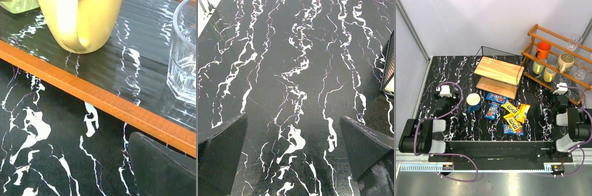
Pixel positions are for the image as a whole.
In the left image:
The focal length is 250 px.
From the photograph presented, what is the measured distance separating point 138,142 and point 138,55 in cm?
15.7

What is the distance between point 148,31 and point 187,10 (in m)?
0.101

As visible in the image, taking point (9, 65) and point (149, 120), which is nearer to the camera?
point (149, 120)

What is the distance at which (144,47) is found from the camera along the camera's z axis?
0.281 m

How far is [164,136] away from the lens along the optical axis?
0.204 metres

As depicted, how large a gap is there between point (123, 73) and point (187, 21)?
0.080 meters

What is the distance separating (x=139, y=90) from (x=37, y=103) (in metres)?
0.103

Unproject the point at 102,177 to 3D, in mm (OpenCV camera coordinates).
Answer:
(4, 67, 208)

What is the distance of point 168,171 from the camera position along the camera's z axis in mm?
99

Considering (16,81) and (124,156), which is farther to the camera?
(16,81)

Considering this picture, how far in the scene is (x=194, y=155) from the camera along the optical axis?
200mm

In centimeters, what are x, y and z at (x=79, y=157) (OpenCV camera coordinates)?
(-1.7, 5.3, 21.6)

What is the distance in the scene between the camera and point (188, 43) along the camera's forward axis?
0.564 ft

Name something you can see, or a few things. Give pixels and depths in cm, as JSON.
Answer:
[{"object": "orange slatted rack", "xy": [44, 66], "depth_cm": 24.0}]

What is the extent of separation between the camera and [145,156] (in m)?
0.124

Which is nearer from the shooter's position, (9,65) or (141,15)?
(9,65)

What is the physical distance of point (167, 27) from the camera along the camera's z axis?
29.8 centimetres

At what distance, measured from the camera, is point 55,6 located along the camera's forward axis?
0.195 meters
